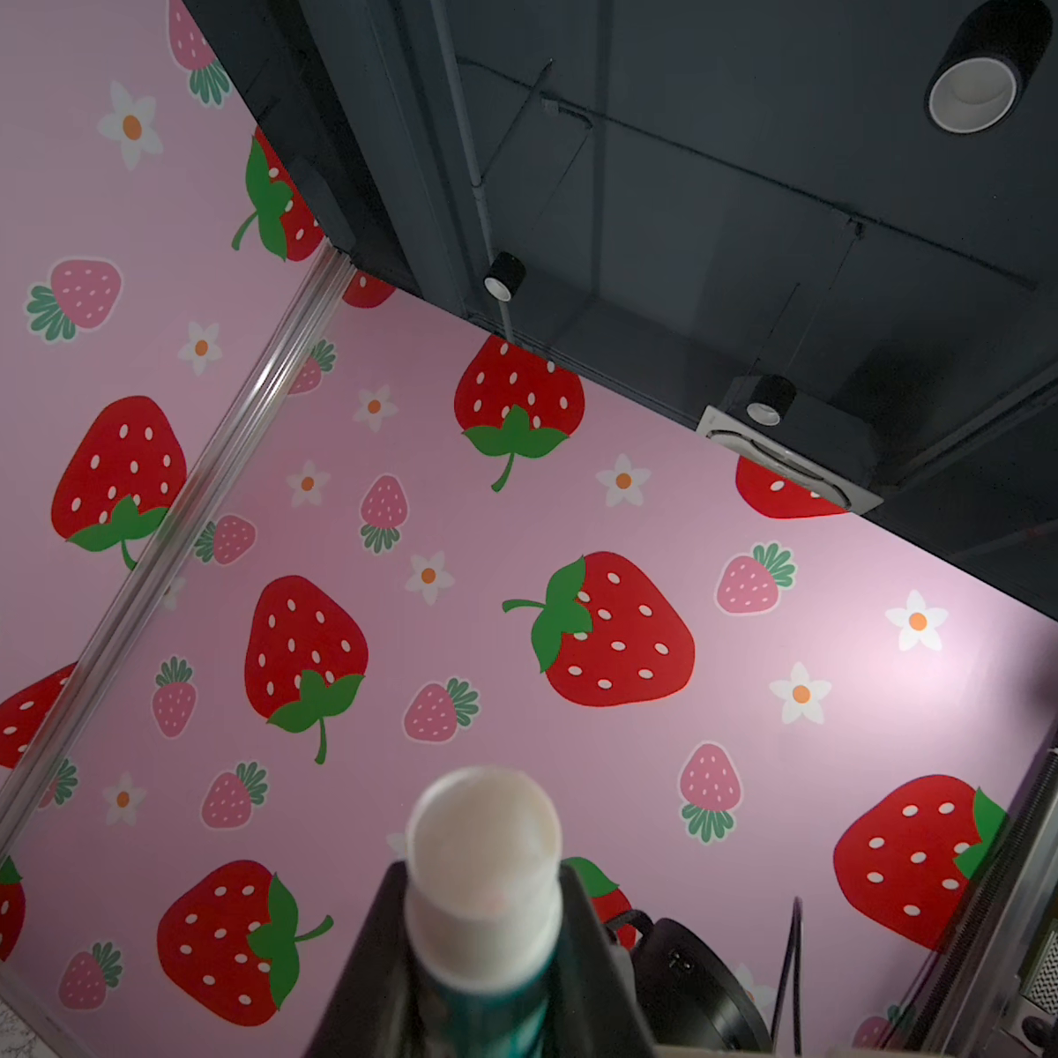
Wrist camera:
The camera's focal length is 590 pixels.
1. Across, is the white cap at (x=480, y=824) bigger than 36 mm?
No
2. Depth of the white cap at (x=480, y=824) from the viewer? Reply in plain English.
That's 69 mm.
